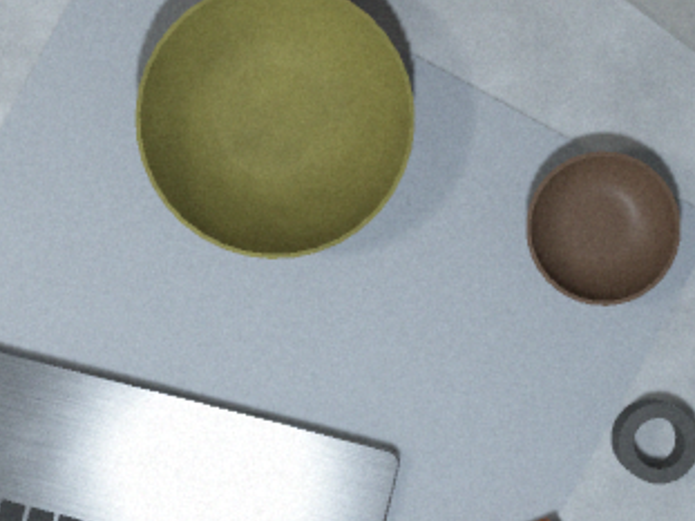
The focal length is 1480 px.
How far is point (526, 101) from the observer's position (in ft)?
3.176

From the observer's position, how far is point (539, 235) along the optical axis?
96.0cm

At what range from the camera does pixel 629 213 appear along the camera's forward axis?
97.2 cm

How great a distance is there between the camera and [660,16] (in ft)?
3.136

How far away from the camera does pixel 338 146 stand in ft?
3.123

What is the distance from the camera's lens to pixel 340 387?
967 mm

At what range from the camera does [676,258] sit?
3.217 ft
